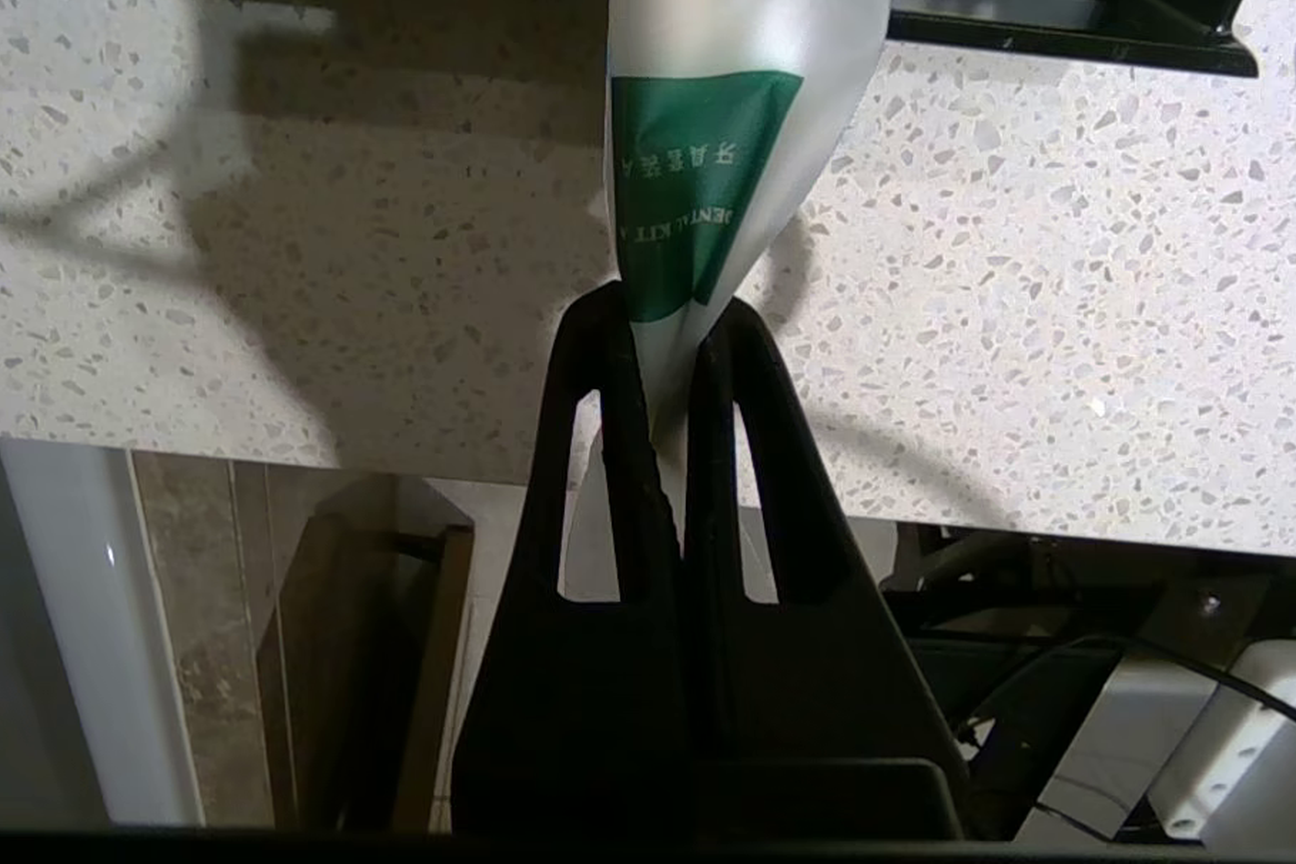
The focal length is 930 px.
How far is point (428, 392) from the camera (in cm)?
24.5
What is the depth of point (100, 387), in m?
0.247
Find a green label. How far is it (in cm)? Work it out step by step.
Pixel: (699, 124)
Edges: (706, 77), (712, 288)
Size in pixels = sqrt((712 - 706)^2 + (288 - 77)^2) = 211 px
Physical size: about 2.7 cm
Depth = focal length * physical size / size in pixels = 930 * 2.7 / 211 = 11.9 cm
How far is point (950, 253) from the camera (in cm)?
22.1
